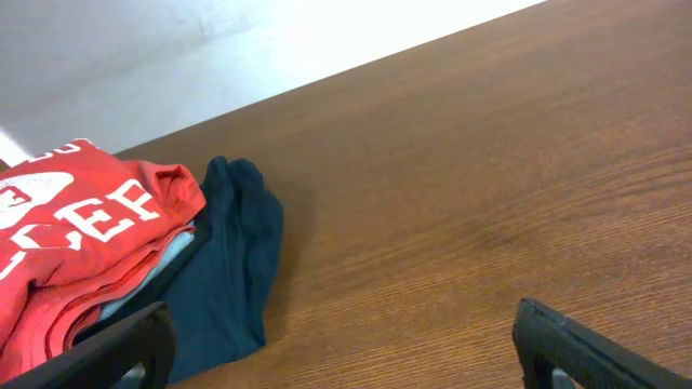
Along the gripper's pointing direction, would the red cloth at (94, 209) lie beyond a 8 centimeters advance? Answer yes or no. Yes
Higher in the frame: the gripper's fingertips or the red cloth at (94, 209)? The red cloth at (94, 209)
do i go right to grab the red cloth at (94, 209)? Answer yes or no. No
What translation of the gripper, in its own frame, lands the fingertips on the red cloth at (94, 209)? 20.4 centimeters left / 6.2 centimeters down / 17.7 centimeters forward
